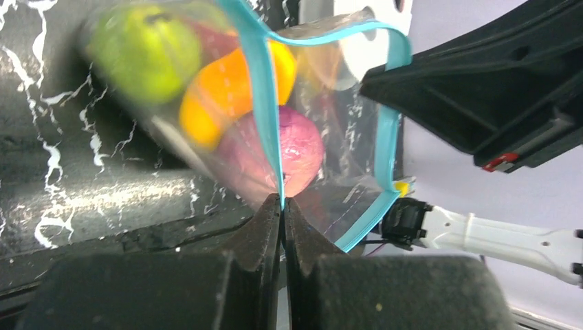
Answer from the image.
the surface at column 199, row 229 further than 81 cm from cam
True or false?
False.
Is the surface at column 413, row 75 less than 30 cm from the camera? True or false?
True.
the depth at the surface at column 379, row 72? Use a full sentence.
The surface at column 379, row 72 has a depth from the camera of 18.0 cm.
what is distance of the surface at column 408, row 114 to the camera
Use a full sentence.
The surface at column 408, row 114 lies at roughly 18.8 cm from the camera.
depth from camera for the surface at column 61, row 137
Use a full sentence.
In this image, the depth of the surface at column 61, row 137 is roughly 25.3 cm.
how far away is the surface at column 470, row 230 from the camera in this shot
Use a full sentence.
The camera sees the surface at column 470, row 230 at a depth of 45.5 cm.
